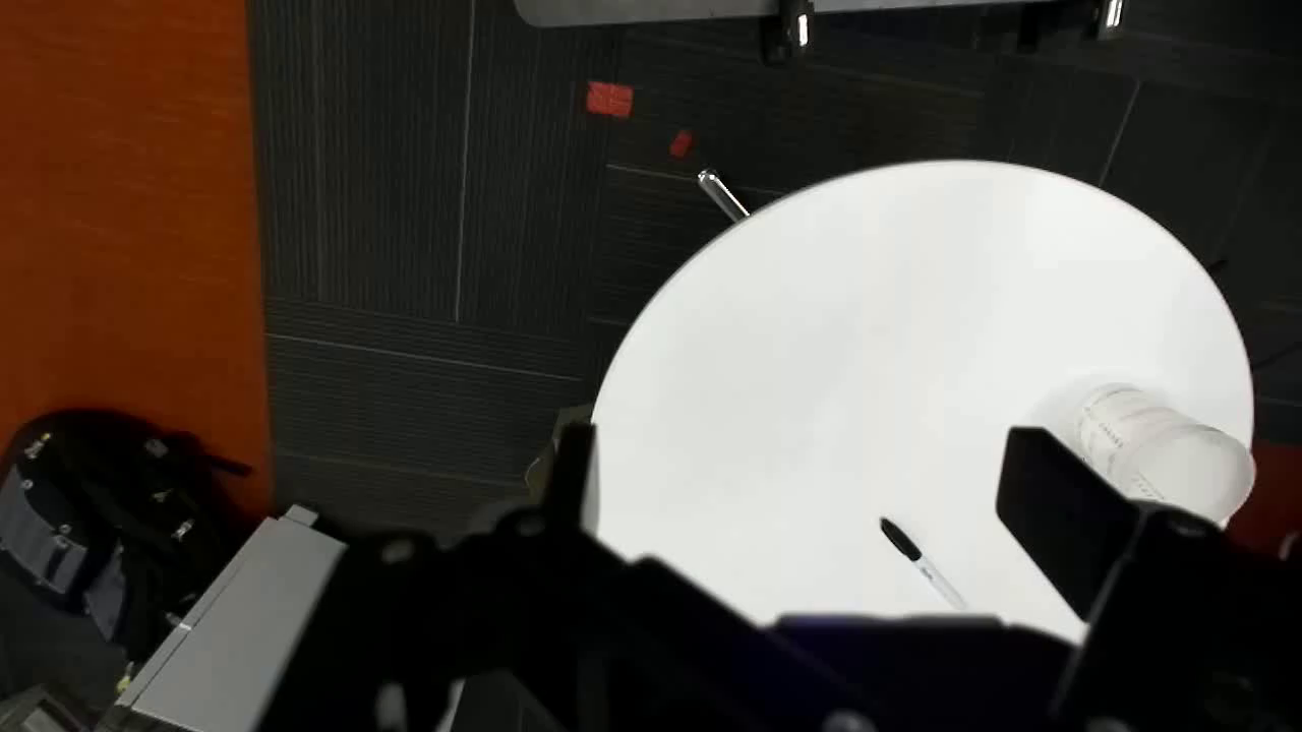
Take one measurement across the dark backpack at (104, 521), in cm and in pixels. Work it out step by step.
True size ≈ 42.4 cm
Edge pixels: (47, 602), (167, 433)
Size in pixels = √((167 − 47)² + (602 − 433)²) = 207 px
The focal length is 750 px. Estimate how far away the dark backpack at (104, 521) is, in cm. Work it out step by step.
Depth = focal length × true size ÷ size in pixels = 750 × 42.4 ÷ 207 = 153.6 cm
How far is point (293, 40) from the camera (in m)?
1.19
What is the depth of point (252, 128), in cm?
124.6
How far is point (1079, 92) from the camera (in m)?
1.23
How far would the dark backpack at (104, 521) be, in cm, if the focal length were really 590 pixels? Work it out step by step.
Depth = focal length × true size ÷ size in pixels = 590 × 42.4 ÷ 207 = 120.9 cm
